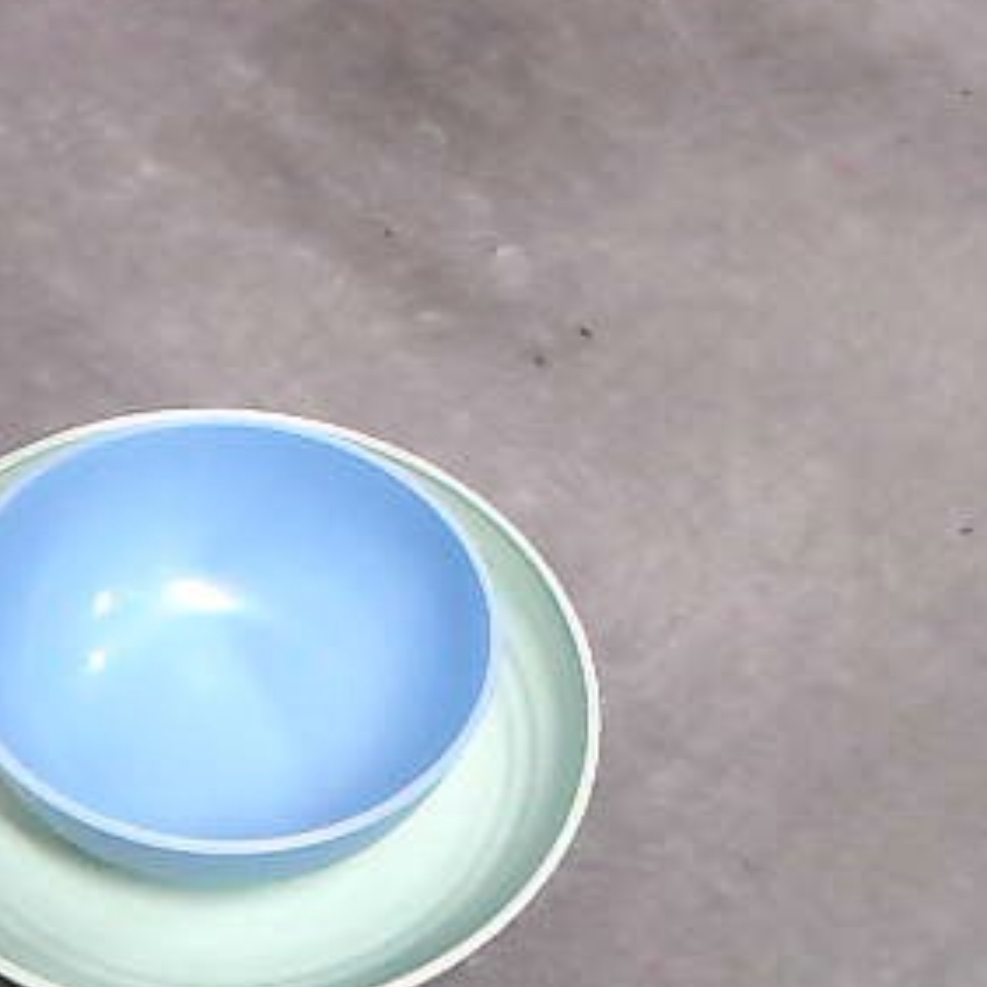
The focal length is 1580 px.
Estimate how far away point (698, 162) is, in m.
0.630
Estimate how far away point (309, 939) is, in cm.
40.5
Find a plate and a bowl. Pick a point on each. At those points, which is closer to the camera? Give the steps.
Plate: at (320, 946), depth ≈ 40.5 cm
Bowl: at (218, 631), depth ≈ 45.5 cm
Depths: 40.5 < 45.5
Closer to the camera: plate
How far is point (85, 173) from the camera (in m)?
0.573
